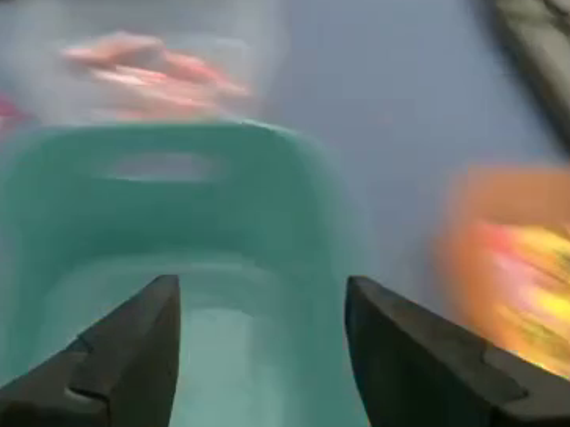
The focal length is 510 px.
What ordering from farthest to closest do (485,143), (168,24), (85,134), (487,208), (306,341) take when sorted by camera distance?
(168,24) > (485,143) > (487,208) > (306,341) > (85,134)

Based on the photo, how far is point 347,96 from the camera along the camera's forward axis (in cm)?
46.6

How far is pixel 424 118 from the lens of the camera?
459 millimetres

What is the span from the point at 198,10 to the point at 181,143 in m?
0.29

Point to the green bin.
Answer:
(189,281)

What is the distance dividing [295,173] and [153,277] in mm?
132

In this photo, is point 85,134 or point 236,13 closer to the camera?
point 85,134

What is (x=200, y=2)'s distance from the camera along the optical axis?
51.5cm

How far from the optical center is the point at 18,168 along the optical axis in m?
0.25

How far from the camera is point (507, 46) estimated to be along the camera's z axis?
517mm

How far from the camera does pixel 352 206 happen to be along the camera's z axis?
399mm

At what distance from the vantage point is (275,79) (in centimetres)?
47.0

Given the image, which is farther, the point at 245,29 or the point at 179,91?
the point at 245,29

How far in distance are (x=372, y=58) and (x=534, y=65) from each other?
14.3 cm

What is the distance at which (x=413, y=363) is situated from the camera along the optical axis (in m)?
0.08

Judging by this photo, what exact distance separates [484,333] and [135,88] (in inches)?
12.46

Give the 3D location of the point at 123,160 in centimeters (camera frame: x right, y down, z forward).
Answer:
(-9.1, -3.0, 27.7)

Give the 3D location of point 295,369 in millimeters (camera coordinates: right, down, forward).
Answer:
(5, 93, 308)
